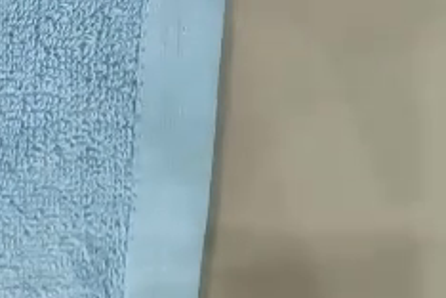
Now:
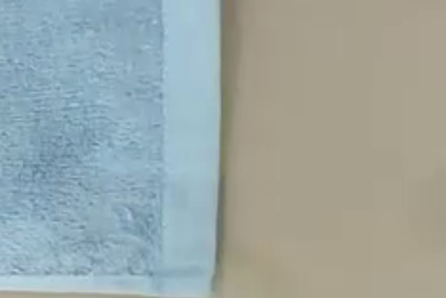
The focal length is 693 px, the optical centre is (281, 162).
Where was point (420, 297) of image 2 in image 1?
out of view
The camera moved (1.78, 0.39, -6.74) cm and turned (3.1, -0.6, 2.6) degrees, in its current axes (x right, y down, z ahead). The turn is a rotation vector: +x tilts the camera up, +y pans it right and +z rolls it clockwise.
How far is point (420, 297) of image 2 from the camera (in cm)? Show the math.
Match in image 1: out of view, so can't triangulate
Estimated depth ≈ 24.6 cm
